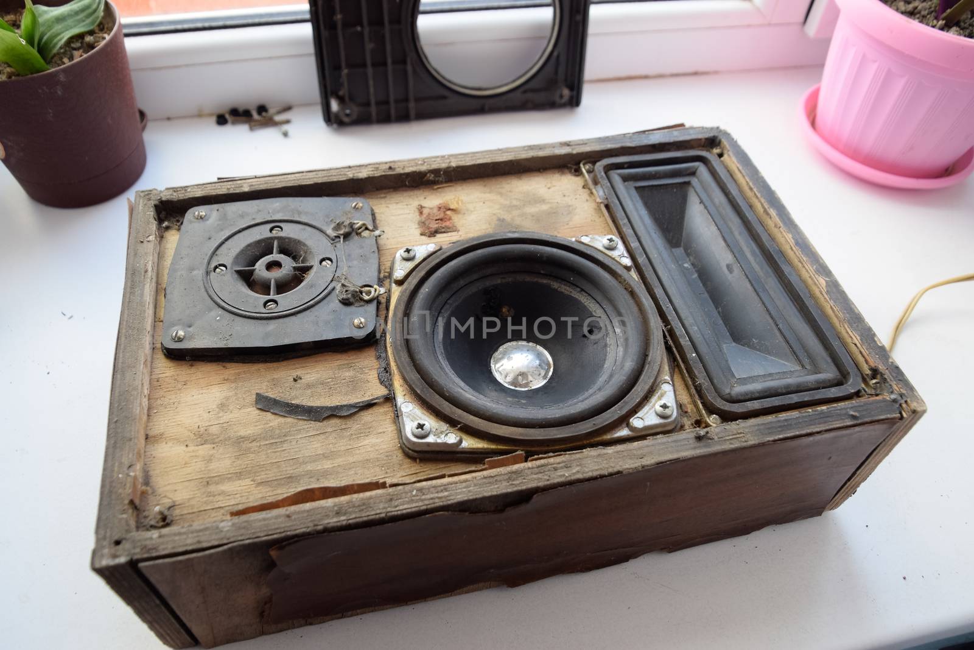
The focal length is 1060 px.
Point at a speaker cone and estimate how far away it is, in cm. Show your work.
Location: (526, 337)
Edge pixels: (392, 321), (662, 353)
Apparent size = sqrt((662 - 392)**2 + (353 - 321)**2) = 272 px
Real size ~ 12.4 cm
Depth = focal length * real size / apparent size = 1060 * 12.4 / 272 = 48.3 cm
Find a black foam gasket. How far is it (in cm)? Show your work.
Location: (311, 409)
Edge pixels: (254, 406), (387, 399)
Apparent size = sqrt((387 - 254)**2 + (406 - 399)**2) = 133 px
Real size ~ 5.5 cm
Depth = focal length * real size / apparent size = 1060 * 5.5 / 133 = 43.8 cm
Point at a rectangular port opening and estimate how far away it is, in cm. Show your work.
Location: (725, 287)
Edge pixels: (633, 158), (806, 404)
Apparent size = sqrt((806 - 633)**2 + (404 - 158)**2) = 301 px
Real size ~ 13.8 cm
Depth = focal length * real size / apparent size = 1060 * 13.8 / 301 = 48.6 cm
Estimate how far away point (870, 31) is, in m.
0.567
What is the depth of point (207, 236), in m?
0.495
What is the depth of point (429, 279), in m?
0.481
